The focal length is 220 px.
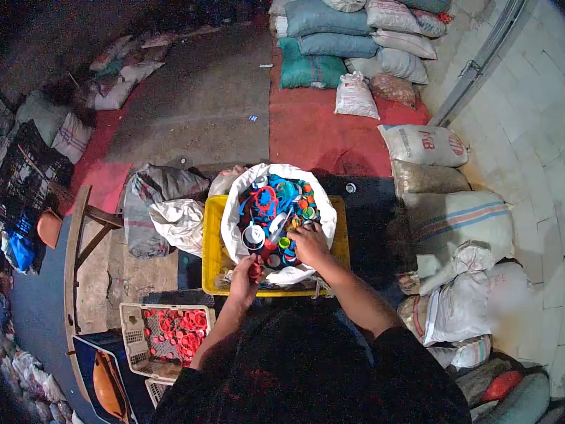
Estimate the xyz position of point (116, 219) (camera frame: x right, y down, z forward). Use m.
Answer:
(-1.300, 0.056, 1.318)

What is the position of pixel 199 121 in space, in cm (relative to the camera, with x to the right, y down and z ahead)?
(-78.4, -84.4, 179.4)

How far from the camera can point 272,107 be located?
1827mm

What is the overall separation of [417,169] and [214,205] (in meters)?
1.380

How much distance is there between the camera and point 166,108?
1866 millimetres

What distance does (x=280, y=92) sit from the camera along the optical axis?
193.2 centimetres

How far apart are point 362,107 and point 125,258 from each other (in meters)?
2.445

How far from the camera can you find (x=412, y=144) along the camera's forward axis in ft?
4.625

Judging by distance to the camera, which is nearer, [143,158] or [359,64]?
[143,158]

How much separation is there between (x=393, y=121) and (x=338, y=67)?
79.2 cm

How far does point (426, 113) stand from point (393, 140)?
0.758 meters

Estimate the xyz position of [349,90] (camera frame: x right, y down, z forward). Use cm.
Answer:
(60.2, -112.5, 171.1)

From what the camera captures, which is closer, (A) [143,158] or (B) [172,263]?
(B) [172,263]

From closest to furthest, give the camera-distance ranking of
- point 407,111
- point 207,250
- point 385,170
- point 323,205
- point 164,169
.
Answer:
1. point 323,205
2. point 207,250
3. point 164,169
4. point 385,170
5. point 407,111

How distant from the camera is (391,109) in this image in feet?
5.979

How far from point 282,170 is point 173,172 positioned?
99.2 cm

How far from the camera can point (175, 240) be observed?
1231mm

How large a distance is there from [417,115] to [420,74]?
537 millimetres

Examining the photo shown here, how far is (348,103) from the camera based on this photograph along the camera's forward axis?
5.558ft

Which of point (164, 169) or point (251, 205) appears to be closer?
point (251, 205)

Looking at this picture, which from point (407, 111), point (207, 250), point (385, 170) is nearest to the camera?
point (207, 250)

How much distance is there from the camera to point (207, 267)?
2.824ft

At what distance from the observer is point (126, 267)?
55.96 inches
